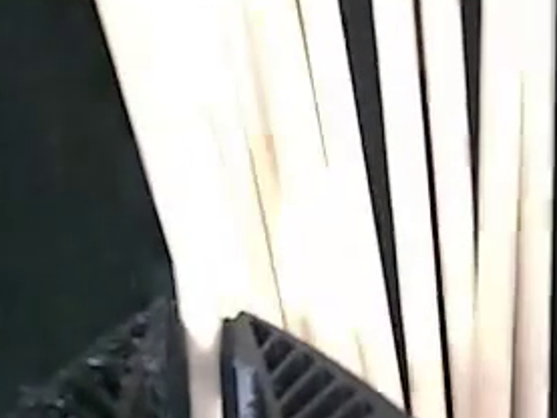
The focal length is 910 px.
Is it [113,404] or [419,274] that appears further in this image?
[419,274]

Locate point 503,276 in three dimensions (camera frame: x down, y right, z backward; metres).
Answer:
(0.011, 0.037, -0.150)

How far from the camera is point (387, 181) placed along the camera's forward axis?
143mm

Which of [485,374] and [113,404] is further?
[485,374]

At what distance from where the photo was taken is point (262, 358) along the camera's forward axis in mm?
119

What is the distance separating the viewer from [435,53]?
0.459 feet

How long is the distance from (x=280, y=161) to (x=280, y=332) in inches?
1.04

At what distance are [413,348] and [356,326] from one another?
0.50 inches

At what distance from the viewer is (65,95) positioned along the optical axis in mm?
131

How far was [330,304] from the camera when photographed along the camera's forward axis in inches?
5.57

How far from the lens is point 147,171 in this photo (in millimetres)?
132

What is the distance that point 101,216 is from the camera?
135mm

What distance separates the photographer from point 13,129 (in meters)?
0.13

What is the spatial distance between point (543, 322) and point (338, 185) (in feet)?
0.15

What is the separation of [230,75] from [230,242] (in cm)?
2.5

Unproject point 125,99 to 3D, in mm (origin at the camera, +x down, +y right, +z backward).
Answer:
(-15, -22, -129)

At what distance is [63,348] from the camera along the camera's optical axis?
14.0 cm

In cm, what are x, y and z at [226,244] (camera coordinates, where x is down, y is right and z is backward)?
(0.5, -0.8, -13.5)

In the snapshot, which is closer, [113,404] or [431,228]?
[113,404]
